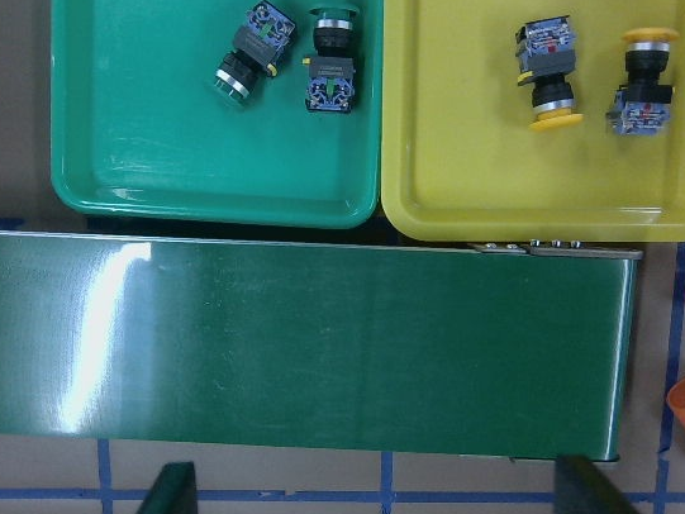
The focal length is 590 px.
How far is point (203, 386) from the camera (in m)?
0.43
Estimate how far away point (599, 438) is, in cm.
42.7
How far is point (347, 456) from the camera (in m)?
0.50
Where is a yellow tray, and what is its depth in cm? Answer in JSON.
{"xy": [467, 174], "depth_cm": 47.0}
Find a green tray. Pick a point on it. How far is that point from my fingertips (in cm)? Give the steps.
Where the fingertips would meet: pixel (371, 471), depth ~ 16.0 cm
Green tray: pixel (146, 139), depth ~ 46.9 cm
Ahead = object depth - fingertip depth = 46.9 - 16.0 = 30.9 cm
Right of the fingertips ~ -15.7 cm
Down from the fingertips ~ -15.3 cm
Total distance = sqrt(ahead**2 + right**2 + down**2) = sqrt(30.9**2 + (-15.7)**2 + (-15.3)**2) = 37.9 cm
